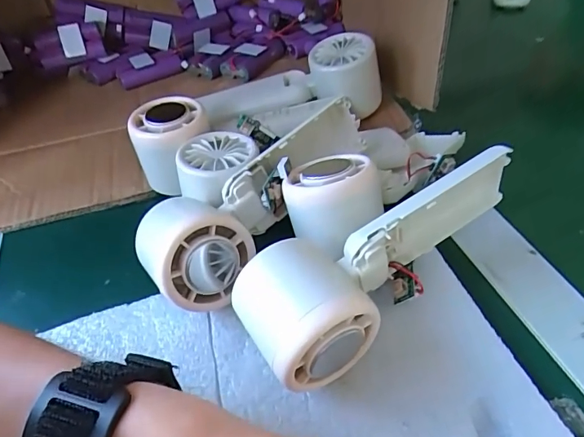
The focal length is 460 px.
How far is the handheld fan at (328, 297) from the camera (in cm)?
24.6
